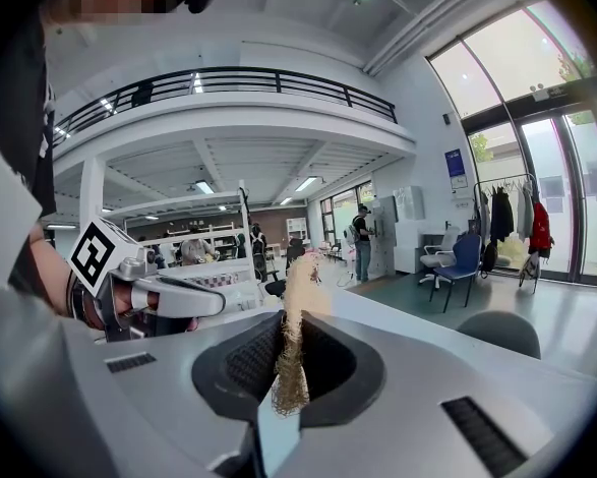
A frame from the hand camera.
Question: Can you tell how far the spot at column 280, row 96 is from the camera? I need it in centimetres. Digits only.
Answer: 152

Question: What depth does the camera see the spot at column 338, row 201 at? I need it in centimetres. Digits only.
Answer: 501

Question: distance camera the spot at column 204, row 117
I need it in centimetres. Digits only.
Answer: 133

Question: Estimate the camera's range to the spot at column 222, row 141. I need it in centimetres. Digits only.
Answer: 203

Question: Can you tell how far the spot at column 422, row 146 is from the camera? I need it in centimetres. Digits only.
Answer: 239

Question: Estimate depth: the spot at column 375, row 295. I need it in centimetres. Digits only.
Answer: 226

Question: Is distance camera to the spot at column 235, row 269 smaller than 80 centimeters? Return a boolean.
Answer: false

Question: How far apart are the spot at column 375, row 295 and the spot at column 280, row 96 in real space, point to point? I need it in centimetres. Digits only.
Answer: 320

